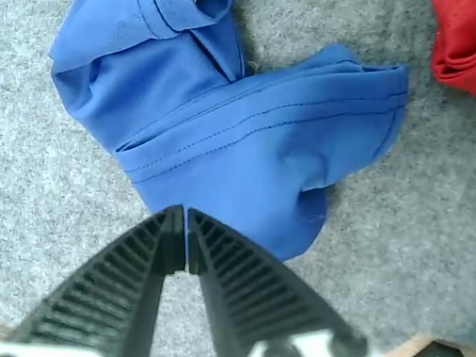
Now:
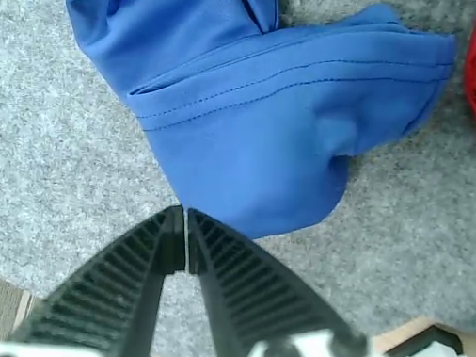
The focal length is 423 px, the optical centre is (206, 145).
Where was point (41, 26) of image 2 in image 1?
[36, 94]
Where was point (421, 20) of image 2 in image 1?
[377, 52]
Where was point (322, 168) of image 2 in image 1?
[293, 202]
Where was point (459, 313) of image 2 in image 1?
[456, 327]
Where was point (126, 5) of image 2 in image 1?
[104, 72]
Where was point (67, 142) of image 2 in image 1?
[68, 197]
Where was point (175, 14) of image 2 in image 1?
[149, 75]
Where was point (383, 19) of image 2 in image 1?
[336, 59]
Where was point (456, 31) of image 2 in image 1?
[411, 59]
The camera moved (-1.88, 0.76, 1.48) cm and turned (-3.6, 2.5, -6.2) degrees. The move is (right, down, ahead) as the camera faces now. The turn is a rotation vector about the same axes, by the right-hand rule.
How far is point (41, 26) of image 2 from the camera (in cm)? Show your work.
Same point in image 1: (36, 94)
Lens distortion: small
With the camera's turn undone = (36, 94) rotated by (3.6, -2.5, 6.2) degrees = (20, 46)
Disparity in x = 20 - 41 = -21 px
Pixels from centre = 20 - 206 = -186 px
Depth = (focal length * move right - pixels from centre * move ahead) / disparity = (423 * (-1.88) - (-186) * 1.48) / (-21) = (-795.24 - (-275.28)) / (-21) = -519.96 / (-21) = 24.8 cm
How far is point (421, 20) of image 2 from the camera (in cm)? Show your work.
Same point in image 1: (377, 52)
Lens distortion: small
With the camera's turn undone = (377, 52) rotated by (3.6, -2.5, 6.2) degrees = (369, 44)
Disparity in x = 369 - 421 = -52 px
Pixels from centre = 369 - 206 = 163 px
Depth = (focal length * move right - pixels from centre * move ahead) / disparity = (423 * (-1.88) - 163 * 1.48) / (-52) = (-795.24 - 241.24) / (-52) = -1036.48 / (-52) = 19.9 cm
